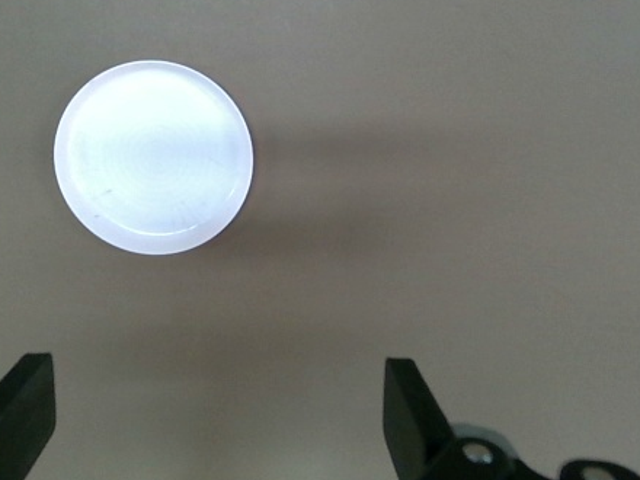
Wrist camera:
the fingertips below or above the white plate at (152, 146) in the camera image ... below
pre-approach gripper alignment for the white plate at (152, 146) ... 9.0 cm to the left, then 3.5 cm up
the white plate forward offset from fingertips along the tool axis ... 38.2 cm
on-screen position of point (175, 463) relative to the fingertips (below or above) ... below
